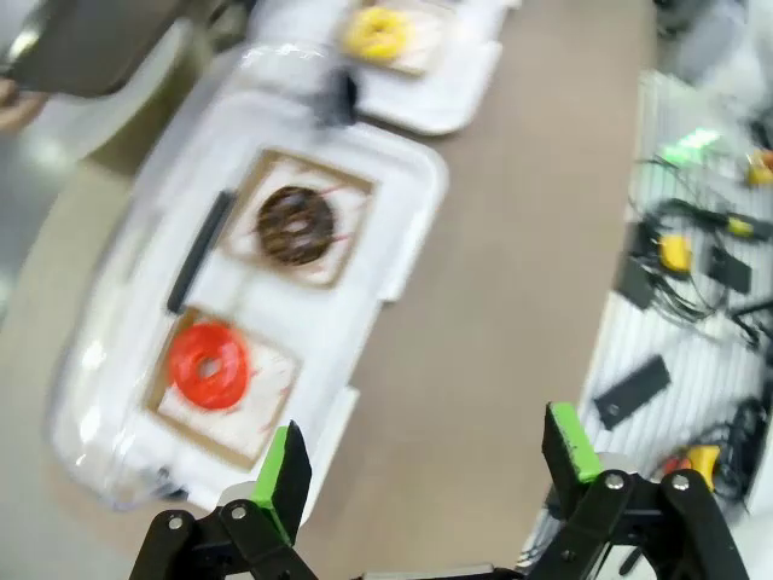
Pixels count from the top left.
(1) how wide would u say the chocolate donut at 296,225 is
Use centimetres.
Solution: about 8.4 cm
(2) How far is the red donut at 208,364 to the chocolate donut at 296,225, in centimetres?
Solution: about 17.4 cm
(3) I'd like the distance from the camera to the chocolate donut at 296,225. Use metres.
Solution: about 0.459 m
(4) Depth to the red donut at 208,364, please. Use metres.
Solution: about 0.429 m
